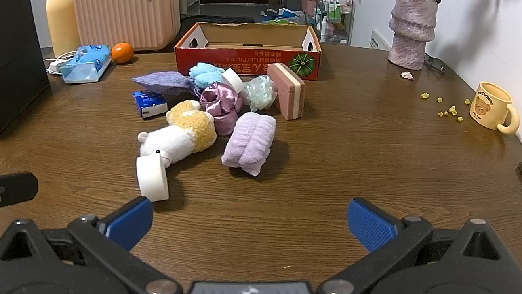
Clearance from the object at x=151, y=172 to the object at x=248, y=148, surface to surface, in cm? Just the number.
8.1
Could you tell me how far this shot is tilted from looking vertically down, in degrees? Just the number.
52
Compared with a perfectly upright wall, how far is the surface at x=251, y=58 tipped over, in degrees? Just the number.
2
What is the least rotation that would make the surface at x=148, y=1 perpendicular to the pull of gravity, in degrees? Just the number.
90
